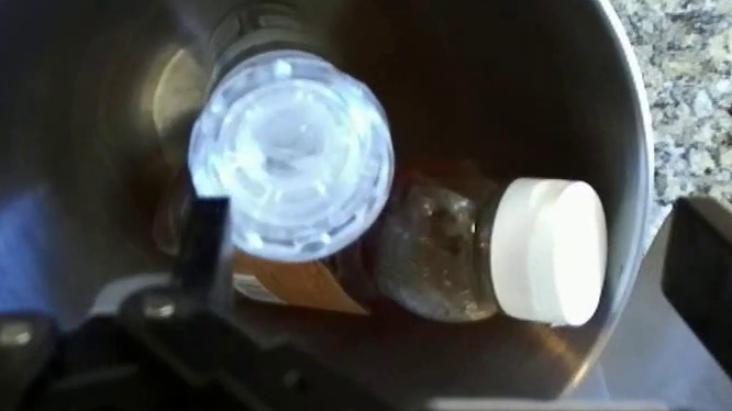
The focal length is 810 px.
Is the white cap at column 547, row 251 wider than what fits between fingers that open to 3 inches? Nope
camera fixed. does the white cap at column 547, row 251 move left or right to get centred horizontally? Left
